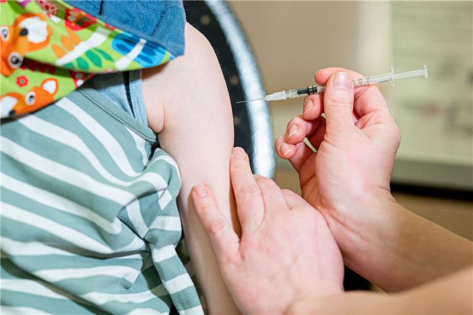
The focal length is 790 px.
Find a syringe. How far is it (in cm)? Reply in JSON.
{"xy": [356, 84], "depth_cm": 54.1}
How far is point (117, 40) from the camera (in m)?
0.442
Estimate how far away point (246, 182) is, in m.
0.491
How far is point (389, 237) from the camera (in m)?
0.487
